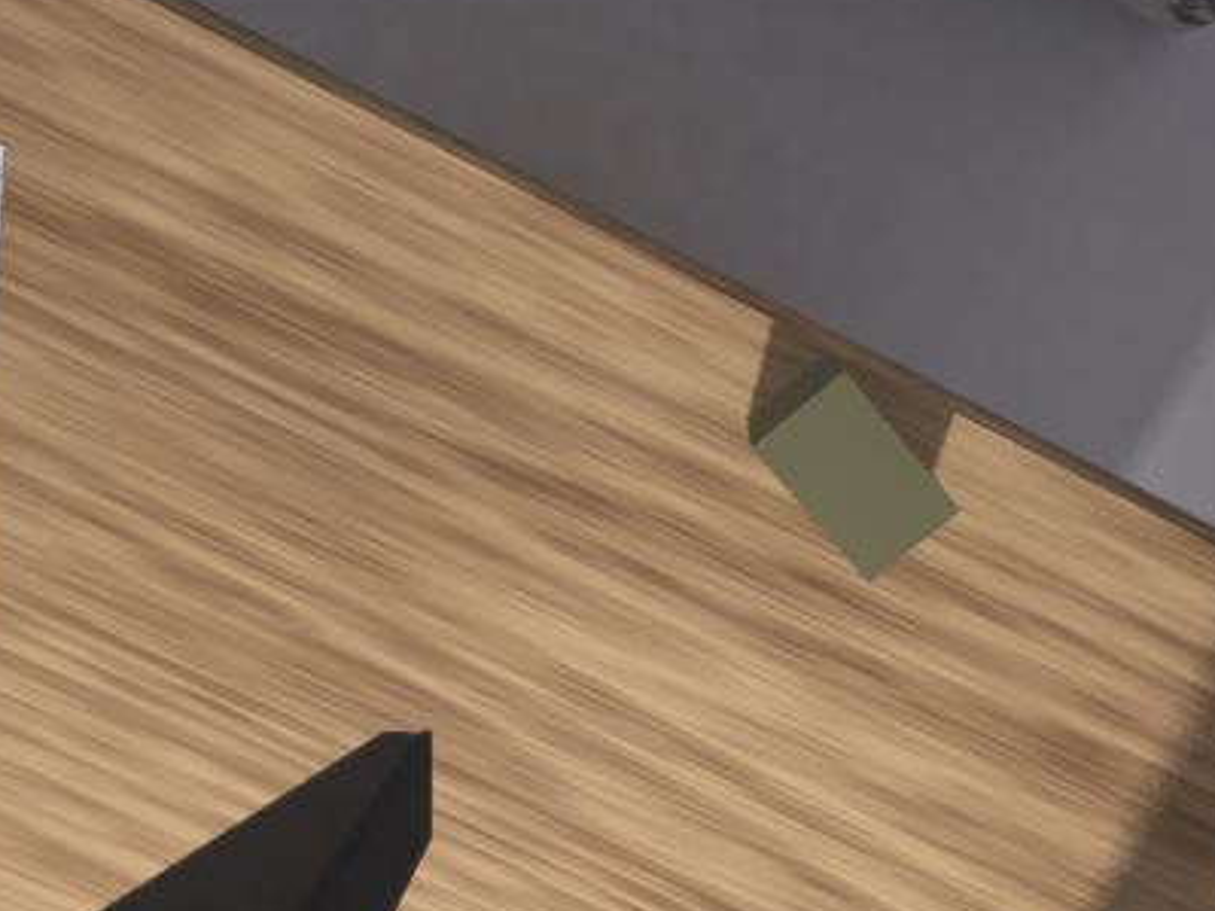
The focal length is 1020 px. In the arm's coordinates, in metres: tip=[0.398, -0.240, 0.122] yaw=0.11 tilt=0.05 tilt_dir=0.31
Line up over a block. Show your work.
Block: at (848, 467)
Where the gripper would land: (770, 503)
Offset right in the image: about 0.012 m
Offset up in the image: about 0.015 m
Image right, in the arm's axes = (cos(yaw), sin(yaw)) = (cos(0.11), sin(0.11)) = (0.994, 0.110)
Image up, in the arm's axes = (-sin(yaw), cos(yaw)) = (-0.110, 0.994)
Move = offset right * image right + offset up * image up = 0.012 * (0.994, 0.110) + 0.015 * (-0.110, 0.994) = (0.010, 0.016) m
Goal = tip + move = (0.398, -0.240) + (0.010, 0.016) = (0.408, -0.224) m
Length of the move = sqrt(0.010^2 + 0.016^2) = 0.019 m
Lined up already (within 0.02 m)? 0.019 < 0.02, so yes
